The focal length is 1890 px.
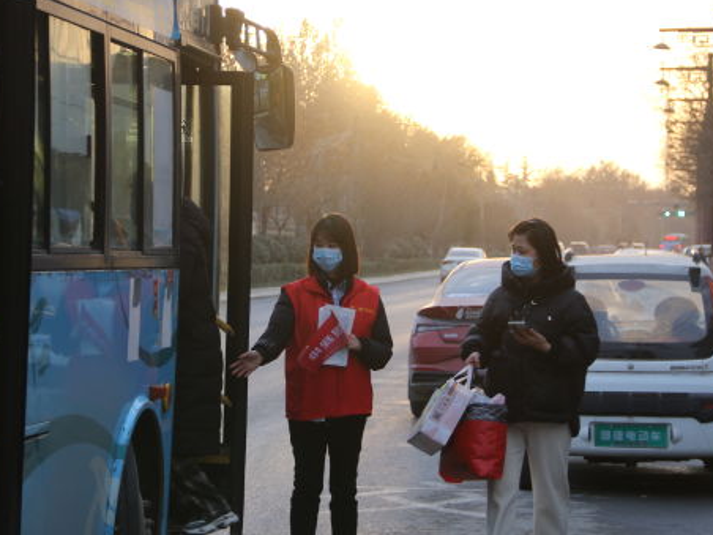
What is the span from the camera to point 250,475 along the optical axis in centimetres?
1329

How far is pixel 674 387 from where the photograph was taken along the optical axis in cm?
1248

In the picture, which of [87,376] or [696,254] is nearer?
[87,376]

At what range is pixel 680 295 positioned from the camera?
12.8m

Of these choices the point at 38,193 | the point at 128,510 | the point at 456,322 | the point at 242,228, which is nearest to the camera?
the point at 38,193

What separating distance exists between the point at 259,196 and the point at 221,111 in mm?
68303

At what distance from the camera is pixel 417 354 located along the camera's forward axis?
16.7 meters

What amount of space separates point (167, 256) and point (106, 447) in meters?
1.19

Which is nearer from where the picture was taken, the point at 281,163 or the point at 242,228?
the point at 242,228

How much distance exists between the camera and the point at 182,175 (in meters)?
8.09

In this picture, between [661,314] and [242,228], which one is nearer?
[242,228]

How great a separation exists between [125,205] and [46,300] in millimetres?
1166

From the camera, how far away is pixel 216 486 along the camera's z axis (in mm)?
8539

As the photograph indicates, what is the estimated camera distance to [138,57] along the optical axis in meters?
7.22

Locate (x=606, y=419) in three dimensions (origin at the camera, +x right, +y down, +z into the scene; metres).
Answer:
(1.66, 1.00, 12.54)

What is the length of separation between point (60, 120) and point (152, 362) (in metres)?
1.61

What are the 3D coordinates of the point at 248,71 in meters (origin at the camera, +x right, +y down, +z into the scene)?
(-0.51, -0.92, 8.86)

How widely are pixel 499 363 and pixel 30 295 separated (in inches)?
137

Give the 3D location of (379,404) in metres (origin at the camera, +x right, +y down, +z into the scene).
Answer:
(0.24, 1.43, 19.59)

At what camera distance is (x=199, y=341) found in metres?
8.18

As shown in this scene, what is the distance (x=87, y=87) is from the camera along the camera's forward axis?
21.3 feet

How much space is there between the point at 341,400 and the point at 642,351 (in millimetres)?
4650

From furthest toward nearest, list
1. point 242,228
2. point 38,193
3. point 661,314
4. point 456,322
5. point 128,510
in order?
point 456,322 → point 661,314 → point 242,228 → point 128,510 → point 38,193
